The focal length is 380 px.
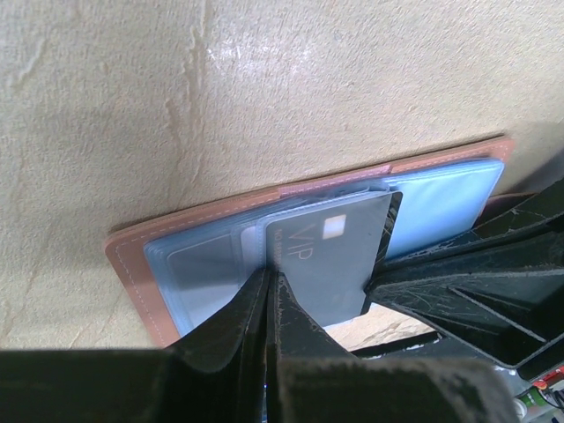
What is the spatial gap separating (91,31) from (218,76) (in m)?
0.029

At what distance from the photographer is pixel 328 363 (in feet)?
0.106

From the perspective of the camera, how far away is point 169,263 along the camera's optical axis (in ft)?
0.428

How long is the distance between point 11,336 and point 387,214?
148 mm

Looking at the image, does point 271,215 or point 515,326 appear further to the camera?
point 515,326

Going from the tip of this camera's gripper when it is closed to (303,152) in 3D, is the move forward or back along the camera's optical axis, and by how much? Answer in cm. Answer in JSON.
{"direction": "back", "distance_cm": 2.5}

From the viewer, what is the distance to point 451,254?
0.167m

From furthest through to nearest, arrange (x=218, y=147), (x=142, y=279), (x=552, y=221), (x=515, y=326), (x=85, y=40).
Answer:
(x=515, y=326) → (x=552, y=221) → (x=142, y=279) → (x=218, y=147) → (x=85, y=40)

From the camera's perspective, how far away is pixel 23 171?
0.096 meters

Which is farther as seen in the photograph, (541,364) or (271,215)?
(541,364)

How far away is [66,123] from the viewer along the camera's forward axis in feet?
0.300

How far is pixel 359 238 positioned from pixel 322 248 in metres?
0.017

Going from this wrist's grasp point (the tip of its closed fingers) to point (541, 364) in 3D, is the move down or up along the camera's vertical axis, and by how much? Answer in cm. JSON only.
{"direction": "down", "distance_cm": 4.3}

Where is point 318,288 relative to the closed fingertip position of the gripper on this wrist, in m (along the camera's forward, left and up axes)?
(0.020, -0.021, -0.009)

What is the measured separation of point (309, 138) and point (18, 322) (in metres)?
0.121

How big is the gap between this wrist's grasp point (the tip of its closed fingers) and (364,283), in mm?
54

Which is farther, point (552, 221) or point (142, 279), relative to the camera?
point (552, 221)

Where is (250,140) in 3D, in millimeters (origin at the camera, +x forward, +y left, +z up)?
(113, 9, 21)

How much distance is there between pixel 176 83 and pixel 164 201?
0.128 ft

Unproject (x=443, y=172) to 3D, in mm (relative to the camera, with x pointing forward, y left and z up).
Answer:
(147, -63, 15)

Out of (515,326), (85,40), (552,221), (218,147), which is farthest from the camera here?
(515,326)

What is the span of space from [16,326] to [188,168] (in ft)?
0.293

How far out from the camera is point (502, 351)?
17.6 centimetres

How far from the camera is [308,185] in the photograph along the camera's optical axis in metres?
0.133

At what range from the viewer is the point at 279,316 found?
9.4 centimetres

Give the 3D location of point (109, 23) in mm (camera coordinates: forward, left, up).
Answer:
(80, 36, 39)

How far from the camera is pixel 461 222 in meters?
0.172
